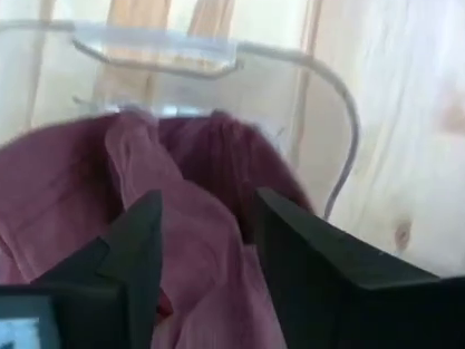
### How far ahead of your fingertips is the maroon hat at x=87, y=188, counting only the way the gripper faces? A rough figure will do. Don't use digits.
seven centimetres

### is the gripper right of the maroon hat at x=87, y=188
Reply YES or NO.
YES

